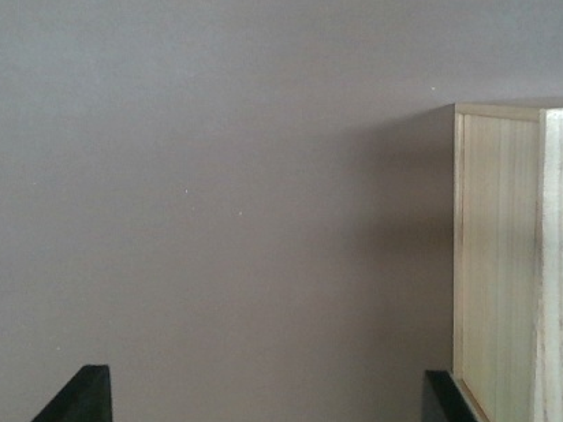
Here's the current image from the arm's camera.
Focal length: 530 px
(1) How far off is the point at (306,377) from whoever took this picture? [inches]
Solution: 25.9 inches
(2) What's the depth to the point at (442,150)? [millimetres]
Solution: 598 millimetres
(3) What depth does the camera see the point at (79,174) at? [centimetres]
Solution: 60.4 centimetres
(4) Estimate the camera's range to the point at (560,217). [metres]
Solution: 0.397 metres
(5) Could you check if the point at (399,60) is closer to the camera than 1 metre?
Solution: yes
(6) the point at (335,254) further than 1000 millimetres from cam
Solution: no
